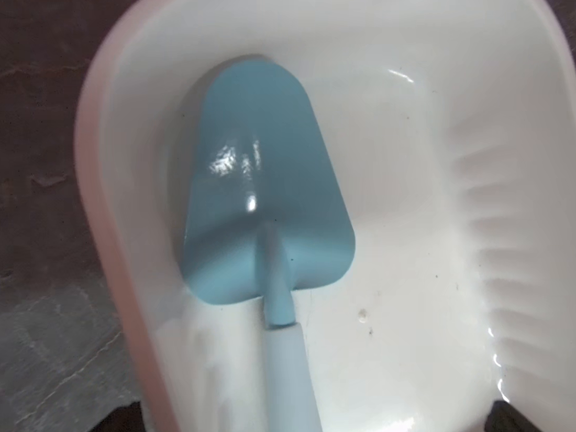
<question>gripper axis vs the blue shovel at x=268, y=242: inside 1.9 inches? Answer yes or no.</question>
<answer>Yes.</answer>
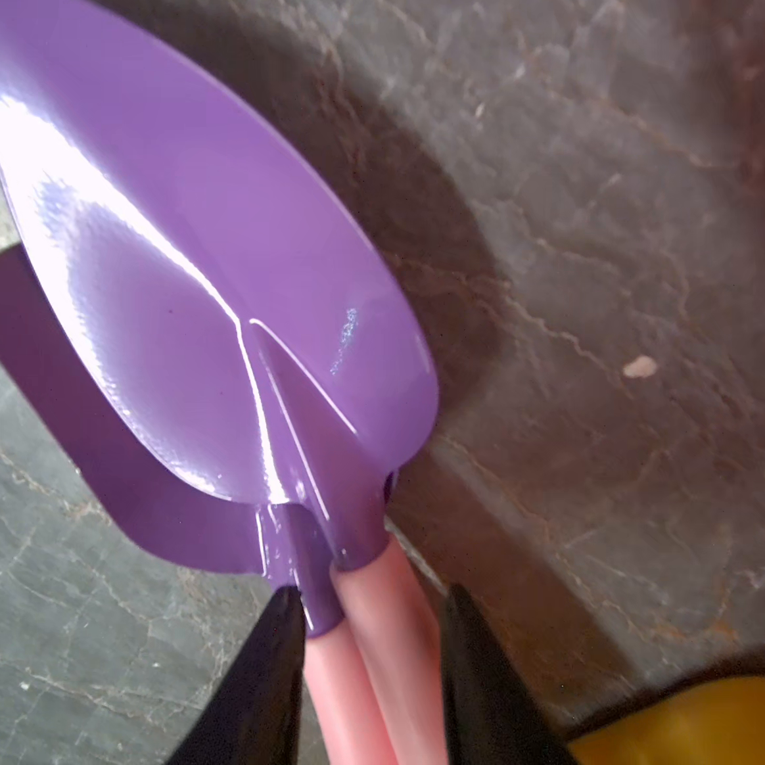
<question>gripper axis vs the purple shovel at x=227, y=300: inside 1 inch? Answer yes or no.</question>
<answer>No.</answer>
